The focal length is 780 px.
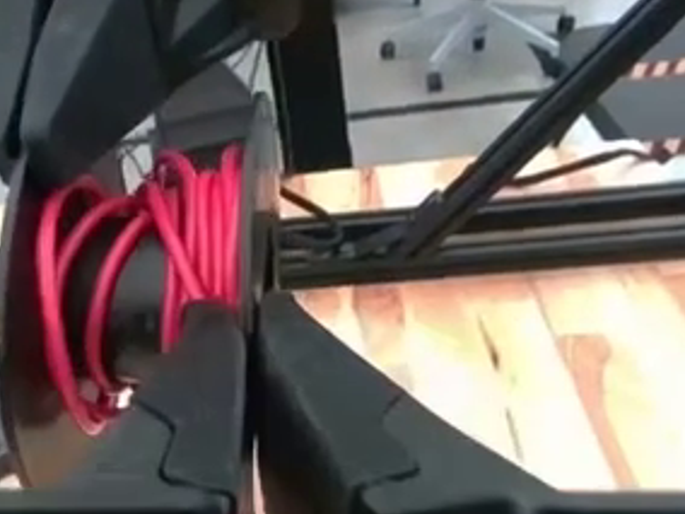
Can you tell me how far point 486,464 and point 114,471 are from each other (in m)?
0.029

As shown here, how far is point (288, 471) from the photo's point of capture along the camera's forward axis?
3.27 inches

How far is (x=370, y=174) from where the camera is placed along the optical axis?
767 mm

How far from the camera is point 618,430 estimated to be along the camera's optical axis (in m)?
0.495

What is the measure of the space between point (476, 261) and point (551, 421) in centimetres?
15.4

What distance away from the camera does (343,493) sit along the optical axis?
0.218 ft

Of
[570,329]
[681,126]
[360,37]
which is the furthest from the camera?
[360,37]

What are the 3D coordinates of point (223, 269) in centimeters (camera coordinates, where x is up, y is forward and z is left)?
(-0.2, 11.2, 1.7)

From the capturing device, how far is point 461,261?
2.046ft

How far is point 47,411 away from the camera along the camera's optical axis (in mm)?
108

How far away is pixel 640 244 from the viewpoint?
0.623 metres

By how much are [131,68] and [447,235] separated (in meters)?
0.512

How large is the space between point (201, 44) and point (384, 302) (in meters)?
0.472

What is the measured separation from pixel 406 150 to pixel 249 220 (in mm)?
2428

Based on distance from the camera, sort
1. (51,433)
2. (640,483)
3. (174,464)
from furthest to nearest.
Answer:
(640,483) > (51,433) > (174,464)

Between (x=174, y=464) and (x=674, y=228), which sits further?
(x=674, y=228)

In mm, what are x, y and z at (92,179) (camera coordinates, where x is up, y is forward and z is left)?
(12, 117, 39)

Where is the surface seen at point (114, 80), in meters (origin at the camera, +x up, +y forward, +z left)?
(0.027, 0.117, 0.035)

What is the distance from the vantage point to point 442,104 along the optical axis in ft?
9.036

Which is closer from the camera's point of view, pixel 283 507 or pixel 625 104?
pixel 283 507

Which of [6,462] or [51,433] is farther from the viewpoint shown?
[6,462]

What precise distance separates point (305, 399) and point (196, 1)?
0.301 feet

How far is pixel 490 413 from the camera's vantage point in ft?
1.677
